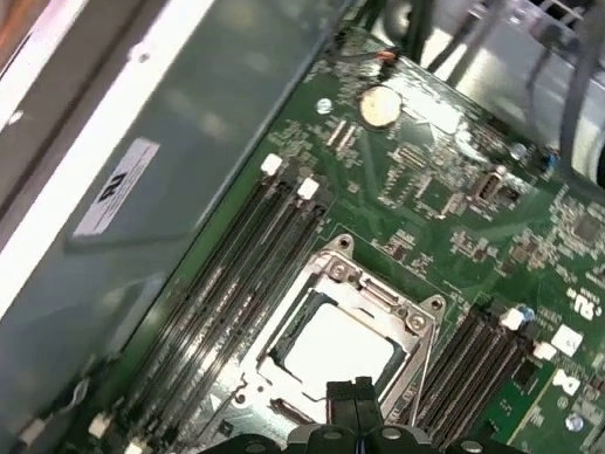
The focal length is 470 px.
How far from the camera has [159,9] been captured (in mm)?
84

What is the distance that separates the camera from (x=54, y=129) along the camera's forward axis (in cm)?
8.5

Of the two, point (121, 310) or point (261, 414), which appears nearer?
point (121, 310)

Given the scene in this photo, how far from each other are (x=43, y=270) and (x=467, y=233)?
19.3 centimetres

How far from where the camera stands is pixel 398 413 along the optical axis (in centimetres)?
23.1

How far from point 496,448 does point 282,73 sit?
0.16m

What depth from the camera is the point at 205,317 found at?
0.768ft

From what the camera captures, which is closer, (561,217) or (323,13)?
(323,13)

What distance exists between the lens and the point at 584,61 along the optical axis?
0.16m

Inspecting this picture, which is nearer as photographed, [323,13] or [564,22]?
[323,13]

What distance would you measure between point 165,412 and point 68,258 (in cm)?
13.9

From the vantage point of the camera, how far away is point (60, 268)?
123mm

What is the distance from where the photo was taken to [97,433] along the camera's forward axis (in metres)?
0.22

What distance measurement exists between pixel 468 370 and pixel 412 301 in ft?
0.14

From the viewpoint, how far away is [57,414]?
0.21 metres

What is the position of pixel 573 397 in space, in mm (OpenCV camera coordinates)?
(138, 87, 230)

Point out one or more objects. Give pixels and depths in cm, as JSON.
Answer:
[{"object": "silvery square cpu", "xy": [339, 344], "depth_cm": 22.5}, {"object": "surrounding green circuit board", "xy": [445, 195], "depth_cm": 23.1}]

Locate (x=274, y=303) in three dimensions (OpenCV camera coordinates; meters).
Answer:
(-0.014, 0.038, 0.233)
